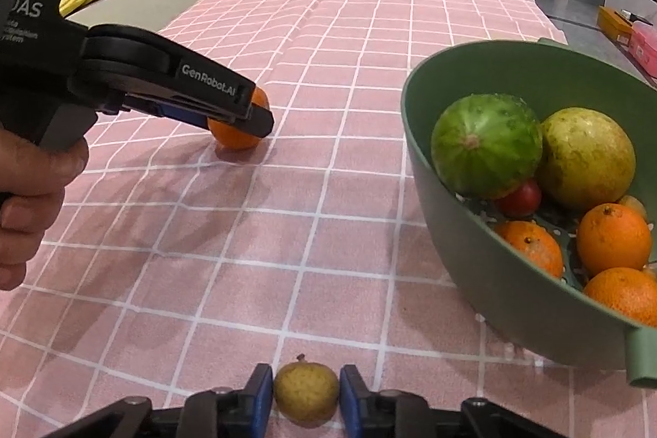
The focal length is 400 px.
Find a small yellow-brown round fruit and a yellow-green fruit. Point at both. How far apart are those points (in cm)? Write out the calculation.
Small yellow-brown round fruit: pixel (306, 394), depth ≈ 13.3 cm
Yellow-green fruit: pixel (584, 158), depth ≈ 16.6 cm
Difference in the image plane ≈ 17.9 cm
Depth difference = 16.6 − 13.3 = 3.3 cm
Straight-line distance = √(difference in the image plane² + depth difference²) = √(17.9² + 3.3²) = 18.2 cm
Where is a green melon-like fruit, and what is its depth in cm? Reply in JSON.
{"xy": [486, 145], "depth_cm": 9.3}
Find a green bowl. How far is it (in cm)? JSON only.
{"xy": [515, 288], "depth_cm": 11.5}
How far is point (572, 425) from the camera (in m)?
0.143
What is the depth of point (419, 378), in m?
0.168
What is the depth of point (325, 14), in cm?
43.9
